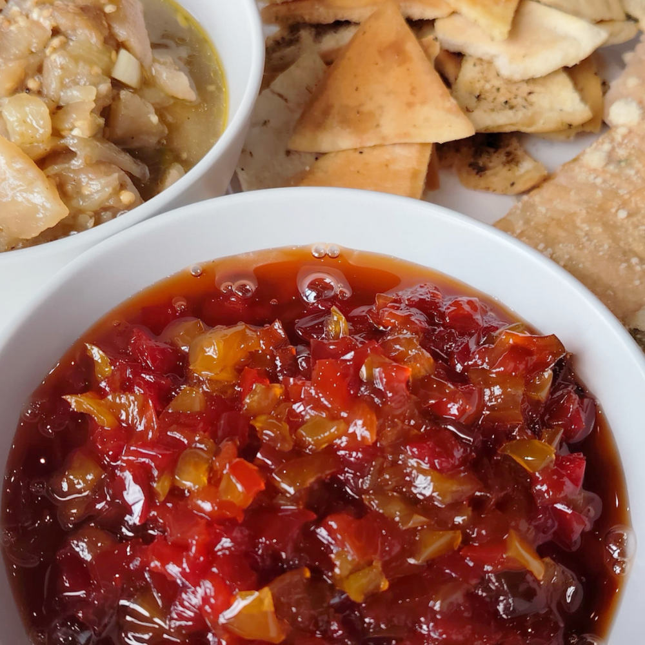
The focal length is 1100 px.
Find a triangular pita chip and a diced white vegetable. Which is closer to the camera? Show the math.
Triangular pita chip: pixel (279, 127), depth ≈ 24.7 cm
Diced white vegetable: pixel (127, 69), depth ≈ 21.1 cm
Depths: 21.1 < 24.7
Answer: diced white vegetable
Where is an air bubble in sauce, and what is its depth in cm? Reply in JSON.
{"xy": [620, 549], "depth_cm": 18.2}
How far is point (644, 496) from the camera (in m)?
0.182
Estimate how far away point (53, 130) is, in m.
0.202
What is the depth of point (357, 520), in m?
0.166
